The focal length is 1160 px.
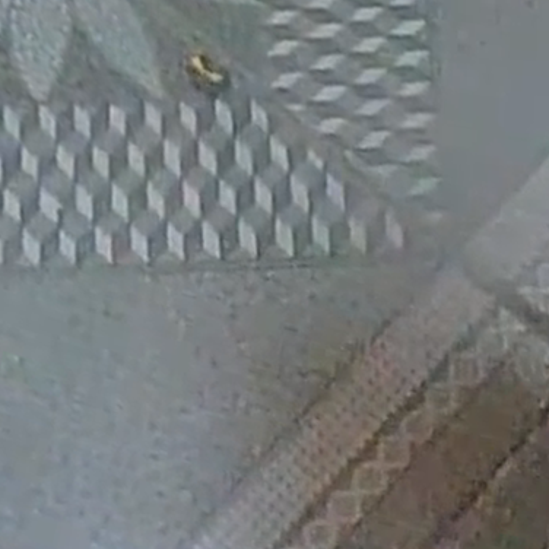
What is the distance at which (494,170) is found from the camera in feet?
1.565

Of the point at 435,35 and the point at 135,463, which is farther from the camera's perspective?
the point at 435,35

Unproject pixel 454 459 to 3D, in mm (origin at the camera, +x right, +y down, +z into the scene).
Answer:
(69, 71, 439)

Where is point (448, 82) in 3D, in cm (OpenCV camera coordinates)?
(7.3, -7.9, 49.1)

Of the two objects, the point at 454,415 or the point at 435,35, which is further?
the point at 435,35

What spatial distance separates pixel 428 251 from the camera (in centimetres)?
46.4

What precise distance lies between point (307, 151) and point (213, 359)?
9.5 cm

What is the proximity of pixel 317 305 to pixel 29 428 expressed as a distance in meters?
0.120

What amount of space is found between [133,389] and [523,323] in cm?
15.5

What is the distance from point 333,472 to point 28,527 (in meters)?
0.116

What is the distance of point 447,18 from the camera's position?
1.639 ft

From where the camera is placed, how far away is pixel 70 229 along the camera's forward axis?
46.6 cm

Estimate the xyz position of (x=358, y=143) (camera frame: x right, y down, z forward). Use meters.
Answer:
(0.034, -0.053, 0.480)

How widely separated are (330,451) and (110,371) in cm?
9.0

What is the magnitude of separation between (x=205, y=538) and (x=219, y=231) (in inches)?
4.77

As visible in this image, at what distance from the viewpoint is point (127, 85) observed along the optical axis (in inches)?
19.15

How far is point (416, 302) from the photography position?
0.456m

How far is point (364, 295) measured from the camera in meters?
0.457

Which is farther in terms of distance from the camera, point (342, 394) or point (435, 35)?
point (435, 35)

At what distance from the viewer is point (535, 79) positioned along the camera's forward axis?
490mm

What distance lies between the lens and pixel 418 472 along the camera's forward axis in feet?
1.433
